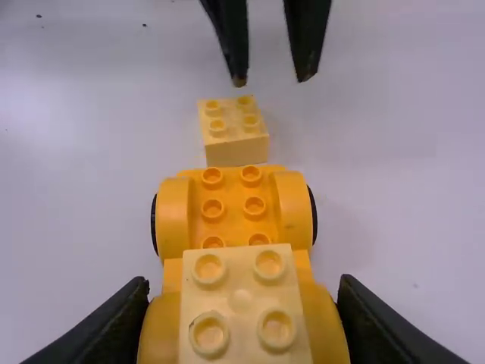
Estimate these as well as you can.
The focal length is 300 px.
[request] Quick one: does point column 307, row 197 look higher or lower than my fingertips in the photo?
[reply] Higher.
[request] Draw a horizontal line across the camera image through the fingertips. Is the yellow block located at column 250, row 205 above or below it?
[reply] Above.
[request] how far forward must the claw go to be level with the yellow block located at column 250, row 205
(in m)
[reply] About 0.033 meters.
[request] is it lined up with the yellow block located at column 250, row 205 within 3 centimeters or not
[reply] Yes
